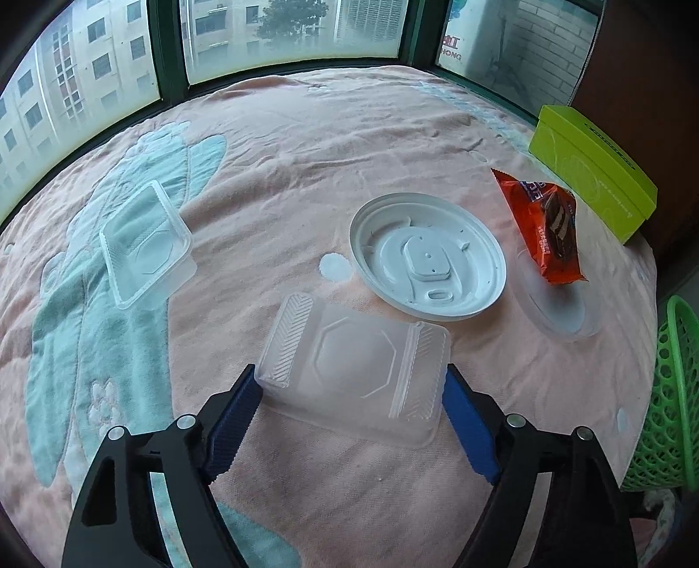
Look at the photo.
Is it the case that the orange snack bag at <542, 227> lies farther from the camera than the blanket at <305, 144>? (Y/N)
N
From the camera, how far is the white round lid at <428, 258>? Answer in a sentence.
The camera's distance to the white round lid at <428, 258> comes out to 6.2 in.
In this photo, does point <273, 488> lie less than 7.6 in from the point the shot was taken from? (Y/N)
Y
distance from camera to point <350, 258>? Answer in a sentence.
The z-distance from the camera to point <350, 258> is 6.3 in.
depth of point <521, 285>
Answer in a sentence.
Point <521, 285> lies at roughly 6.3 in from the camera.
